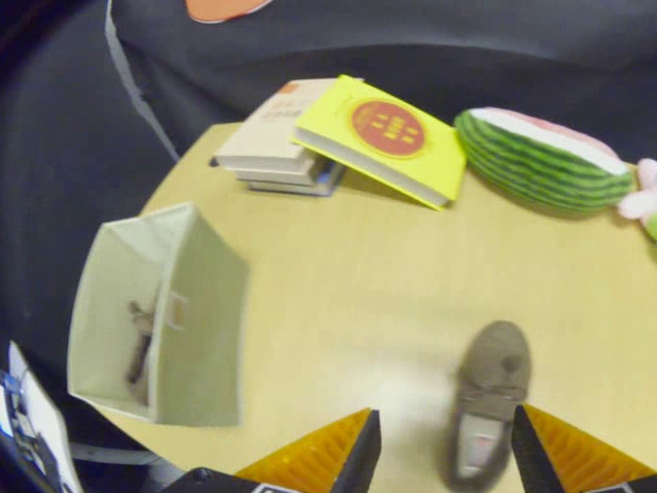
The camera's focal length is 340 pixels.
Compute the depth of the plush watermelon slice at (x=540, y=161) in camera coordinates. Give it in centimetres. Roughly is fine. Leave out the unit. 38
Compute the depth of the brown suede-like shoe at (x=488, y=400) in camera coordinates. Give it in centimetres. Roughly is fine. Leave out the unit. 26
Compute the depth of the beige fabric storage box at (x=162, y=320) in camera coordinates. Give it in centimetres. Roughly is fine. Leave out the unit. 32
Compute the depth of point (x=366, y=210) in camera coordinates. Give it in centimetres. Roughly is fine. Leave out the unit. 54
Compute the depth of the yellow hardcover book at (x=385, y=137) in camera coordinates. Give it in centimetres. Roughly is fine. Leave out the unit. 49
